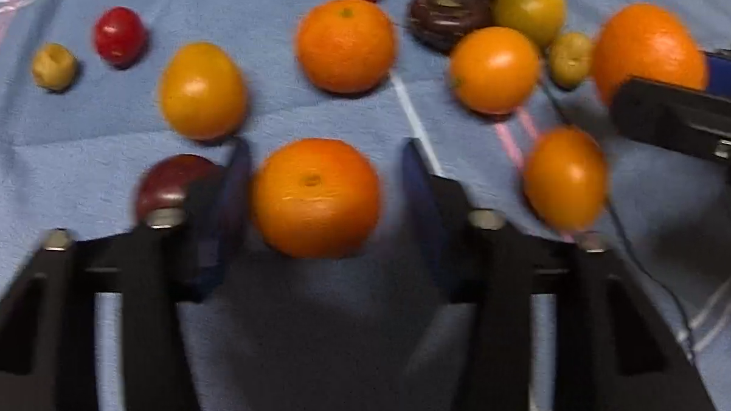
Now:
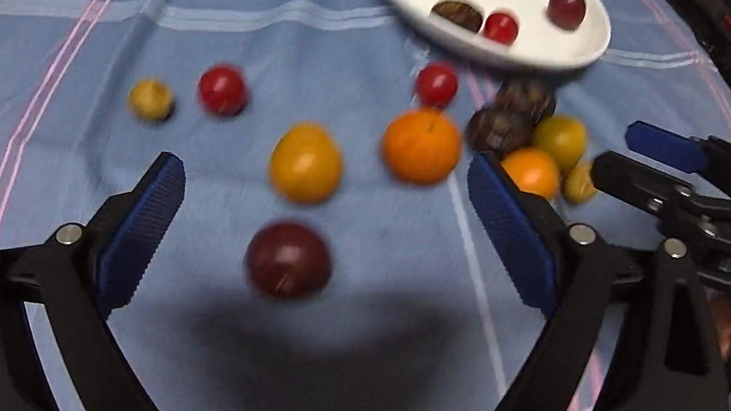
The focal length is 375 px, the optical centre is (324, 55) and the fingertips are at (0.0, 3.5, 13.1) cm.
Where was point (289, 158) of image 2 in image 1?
[175, 86]
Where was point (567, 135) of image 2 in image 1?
[539, 2]
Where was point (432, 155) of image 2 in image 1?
[355, 45]
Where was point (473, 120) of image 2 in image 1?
[413, 4]
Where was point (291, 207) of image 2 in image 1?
[195, 144]
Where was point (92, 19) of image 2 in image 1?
[9, 12]
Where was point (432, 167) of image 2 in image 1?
[358, 60]
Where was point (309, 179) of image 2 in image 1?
[201, 105]
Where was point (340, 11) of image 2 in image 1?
out of view
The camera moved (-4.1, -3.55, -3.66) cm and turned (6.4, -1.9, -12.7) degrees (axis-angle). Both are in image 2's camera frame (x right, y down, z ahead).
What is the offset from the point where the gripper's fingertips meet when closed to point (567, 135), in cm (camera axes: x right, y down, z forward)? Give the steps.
In image 1: (539, 2)
Lens distortion: too large to triangulate
Depth ≈ 19.0 cm
Right of the camera ≈ 14.8 cm
Down from the camera ≈ 4.9 cm
From the fingertips = (right, down, depth) - fingertips = (14.8, 4.9, 19.0) - (0.0, 3.5, 13.1) = (14.8, 1.4, 5.9) cm
Is that point where the fingertips would close? no
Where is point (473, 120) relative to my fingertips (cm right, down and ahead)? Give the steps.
In image 1: (413, 4)
Lens distortion: too large to triangulate
Depth ≈ 21.9 cm
Right of the camera ≈ 9.3 cm
Down from the camera ≈ 4.1 cm
From the fingertips = (right, down, depth) - fingertips = (9.3, 4.1, 21.9) - (0.0, 3.5, 13.1) = (9.3, 0.6, 8.8) cm
Is that point where the fingertips would close? no
